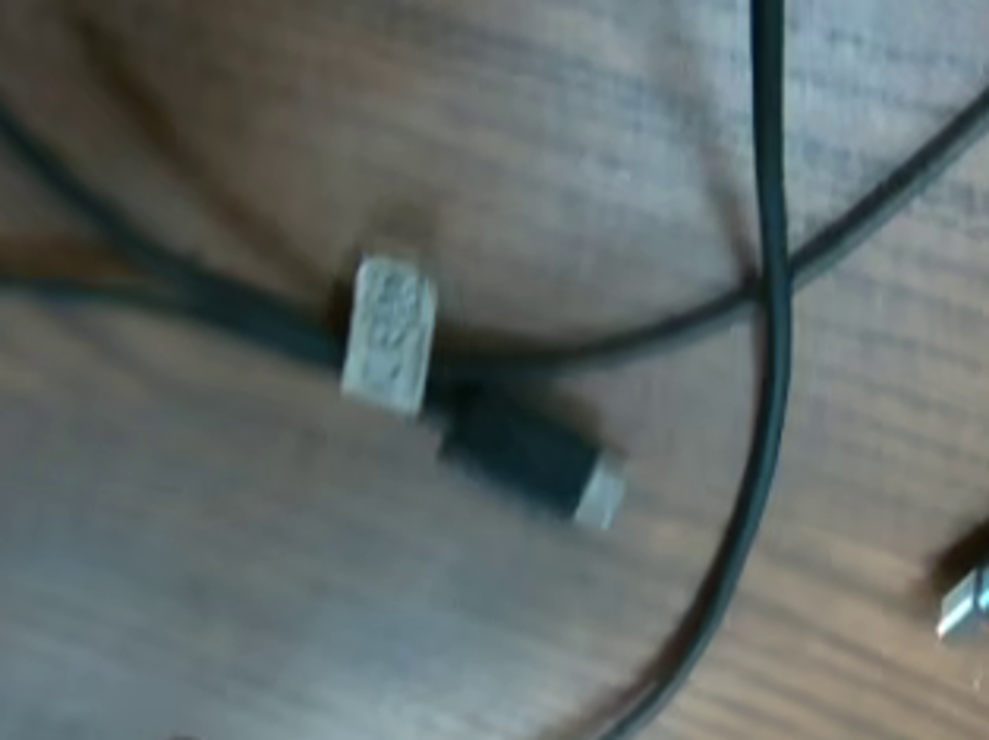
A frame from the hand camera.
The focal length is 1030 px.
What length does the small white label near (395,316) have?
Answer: 0.019 m
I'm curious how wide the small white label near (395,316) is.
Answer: 0.010 m
